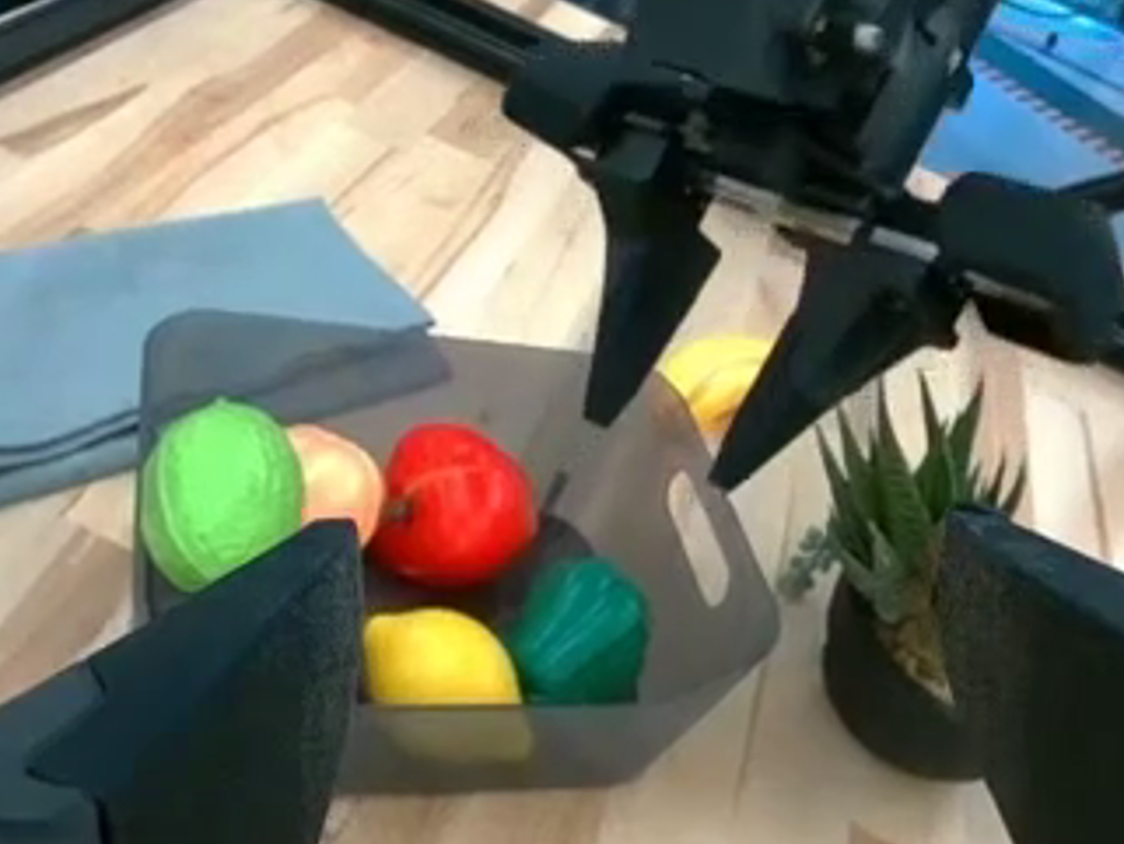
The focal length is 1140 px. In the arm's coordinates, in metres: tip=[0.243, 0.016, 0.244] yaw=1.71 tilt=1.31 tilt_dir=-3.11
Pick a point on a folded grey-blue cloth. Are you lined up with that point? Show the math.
Folded grey-blue cloth: pixel (71, 323)
Going straight down, the gripper lands: below the picture
Error right in the picture ≈ -0.122 m
Error up in the picture ≈ 0.297 m
Picture right, in the arm's axes = (cos(yaw), sin(yaw)) = (cos(1.71), sin(1.71)) = (-0.139, 0.990)
Picture up, in the arm's axes = (-sin(yaw), cos(yaw)) = (-0.990, -0.139)
Move = error right × picture right + error up × picture up = -0.122 × (-0.139, 0.990) + 0.297 × (-0.990, -0.139) = (-0.277, -0.162) m
Target = tip + move = (0.243, 0.016) + (-0.277, -0.162) = (-0.034, -0.146) m
Distance to move = √((-0.277)² + (-0.162)²) = 0.321 m
Lined up (within 0.02 m)? 0.321 ≥ 0.02, so no
